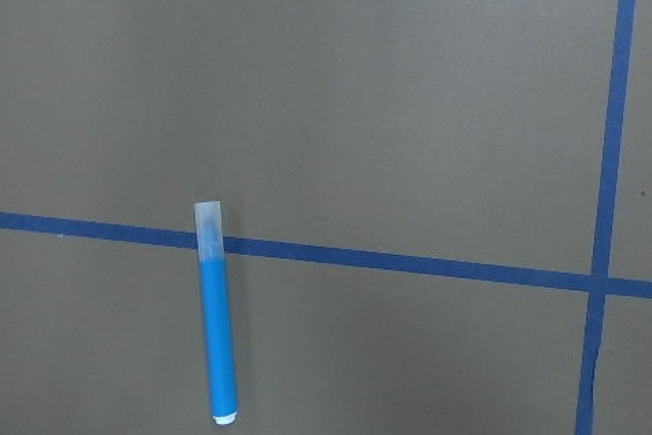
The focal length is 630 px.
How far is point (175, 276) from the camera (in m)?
0.39
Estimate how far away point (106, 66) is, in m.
0.40
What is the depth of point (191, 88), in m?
0.40
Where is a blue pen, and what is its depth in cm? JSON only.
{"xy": [209, 237], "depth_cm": 38.0}
